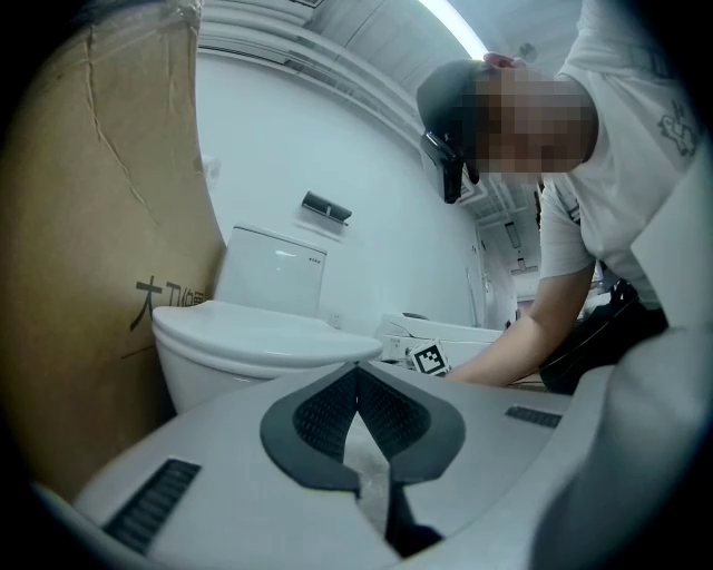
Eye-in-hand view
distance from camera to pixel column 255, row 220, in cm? 72.1 cm.
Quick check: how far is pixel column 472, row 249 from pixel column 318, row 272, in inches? Around 105.6 in, point to point.
